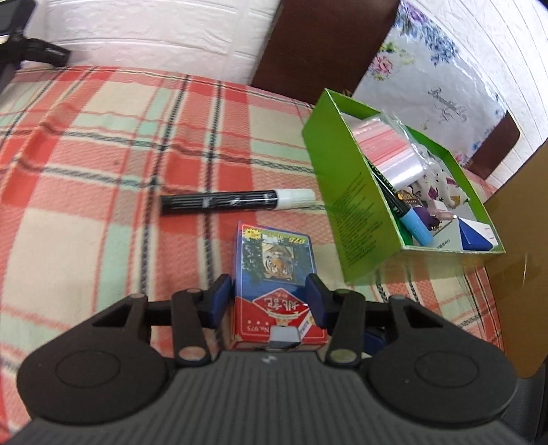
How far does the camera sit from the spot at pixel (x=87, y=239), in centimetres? 14.5 cm.
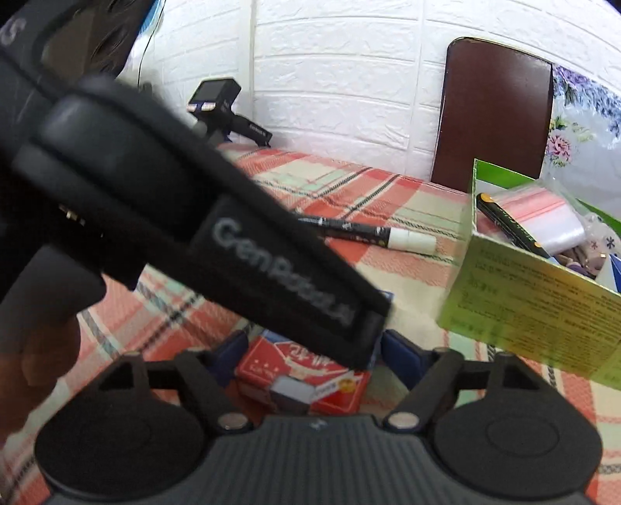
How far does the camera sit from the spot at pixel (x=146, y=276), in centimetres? 19.9 cm.
